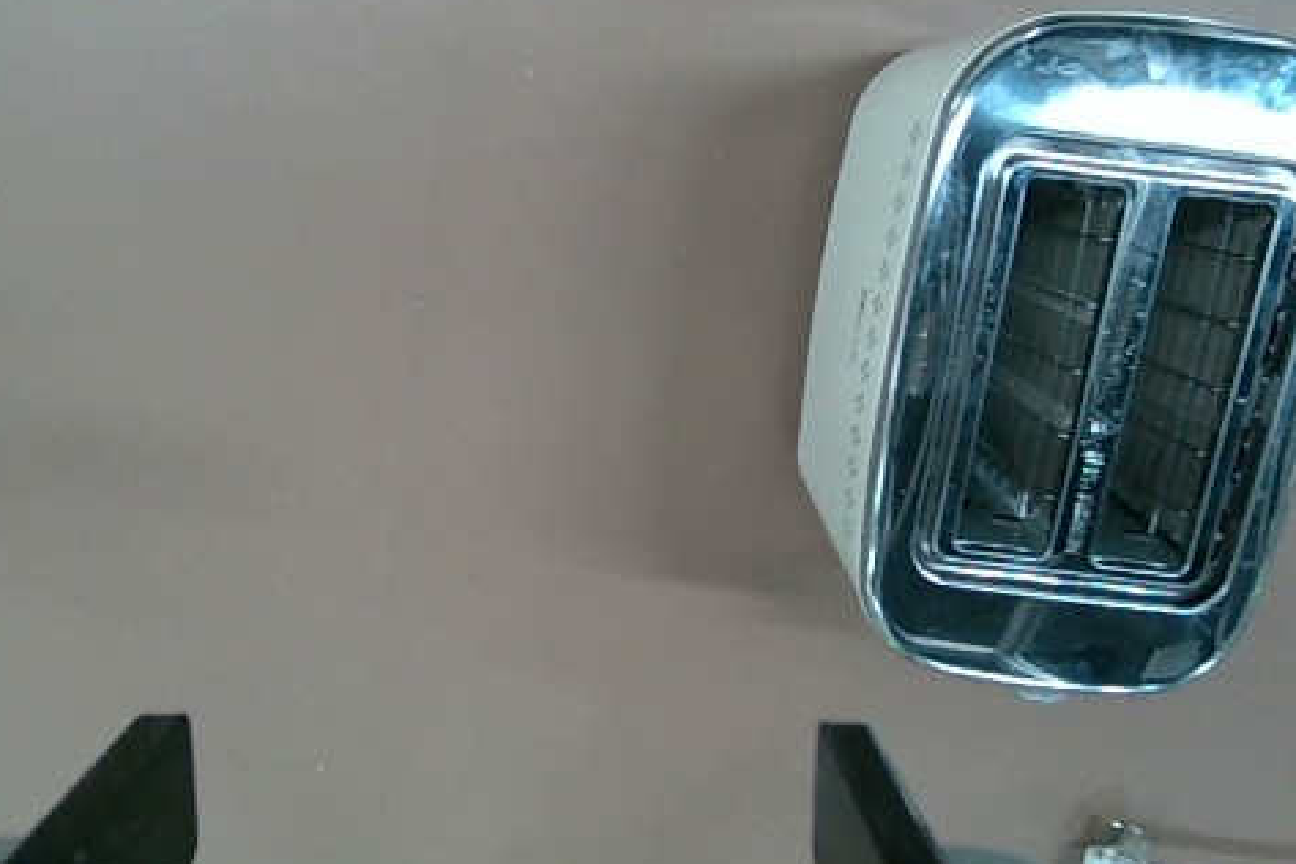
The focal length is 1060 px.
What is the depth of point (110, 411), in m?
0.586
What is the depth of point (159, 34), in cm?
54.1
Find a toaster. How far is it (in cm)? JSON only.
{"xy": [1097, 211], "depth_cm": 37.6}
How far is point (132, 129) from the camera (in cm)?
55.2
